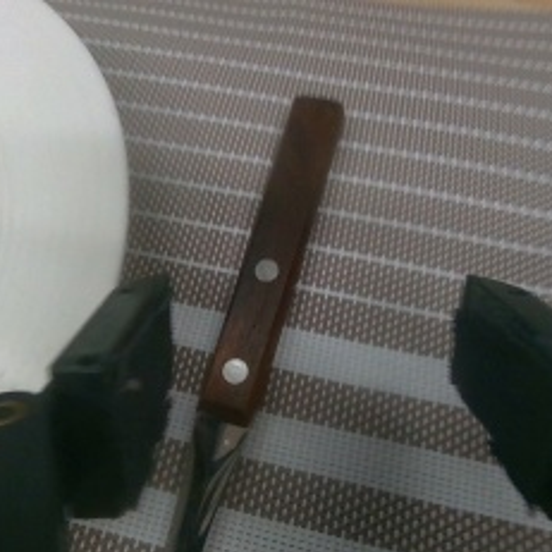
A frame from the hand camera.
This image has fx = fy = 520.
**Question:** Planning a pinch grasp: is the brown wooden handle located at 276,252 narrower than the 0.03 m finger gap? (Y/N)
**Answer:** Y

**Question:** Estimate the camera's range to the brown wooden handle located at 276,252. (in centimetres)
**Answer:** 13.4

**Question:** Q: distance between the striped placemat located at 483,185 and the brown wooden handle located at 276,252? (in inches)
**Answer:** 2.6

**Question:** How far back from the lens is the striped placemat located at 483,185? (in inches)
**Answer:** 6.0

